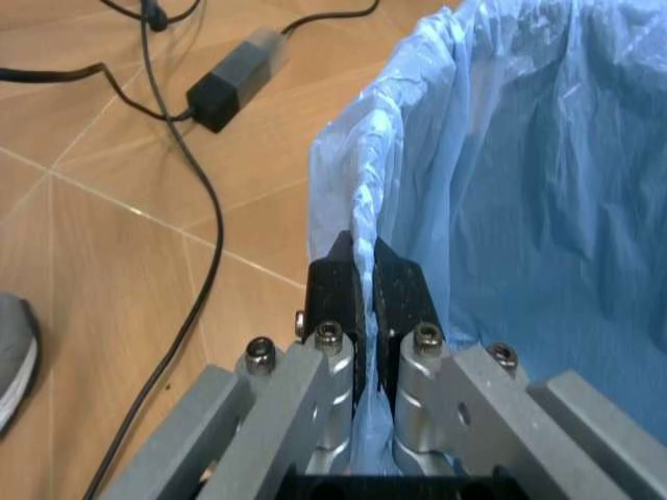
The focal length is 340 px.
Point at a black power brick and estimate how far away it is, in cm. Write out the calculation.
Position in the image: (238, 78)
Edge pixels: (194, 120), (279, 32)
Size in the image = √((279 − 194)² + (120 − 32)²) = 122 px
Real size ≈ 18.5 cm
Distance from the camera = focal length × real size / size in the image = 340 × 18.5 / 122 = 51.6 cm
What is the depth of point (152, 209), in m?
0.408
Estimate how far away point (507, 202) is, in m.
0.189
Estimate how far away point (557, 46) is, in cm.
15.6
